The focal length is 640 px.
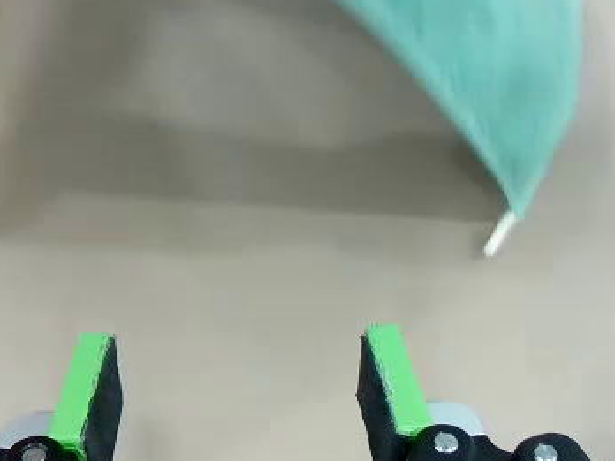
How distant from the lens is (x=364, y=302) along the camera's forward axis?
14.40 inches

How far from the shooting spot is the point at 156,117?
420 mm

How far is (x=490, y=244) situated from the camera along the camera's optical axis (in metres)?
0.380

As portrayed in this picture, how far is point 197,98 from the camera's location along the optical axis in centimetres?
42.7

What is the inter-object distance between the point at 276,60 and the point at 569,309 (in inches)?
10.18

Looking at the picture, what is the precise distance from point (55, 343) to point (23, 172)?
0.125 m

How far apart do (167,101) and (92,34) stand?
0.095m

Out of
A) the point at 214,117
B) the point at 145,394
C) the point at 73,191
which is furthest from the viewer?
the point at 214,117

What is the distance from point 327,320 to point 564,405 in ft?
0.481

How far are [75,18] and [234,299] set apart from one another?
26.8 cm

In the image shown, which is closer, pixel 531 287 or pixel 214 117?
pixel 531 287

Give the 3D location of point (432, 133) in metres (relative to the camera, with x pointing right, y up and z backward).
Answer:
(0.083, 0.064, -0.418)

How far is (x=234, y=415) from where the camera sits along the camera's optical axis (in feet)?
1.101

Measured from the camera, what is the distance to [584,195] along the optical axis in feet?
1.311

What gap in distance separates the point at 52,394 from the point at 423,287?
22.2cm

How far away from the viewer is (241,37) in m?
0.453

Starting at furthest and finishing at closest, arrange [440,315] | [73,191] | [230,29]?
1. [230,29]
2. [73,191]
3. [440,315]

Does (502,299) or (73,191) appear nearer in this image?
(502,299)

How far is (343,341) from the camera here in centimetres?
35.5

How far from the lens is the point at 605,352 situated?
0.353 meters

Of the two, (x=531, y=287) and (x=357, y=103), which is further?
(x=357, y=103)

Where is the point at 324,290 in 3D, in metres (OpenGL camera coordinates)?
(0.010, -0.035, -0.369)

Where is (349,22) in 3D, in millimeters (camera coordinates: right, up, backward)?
(33, 155, -462)
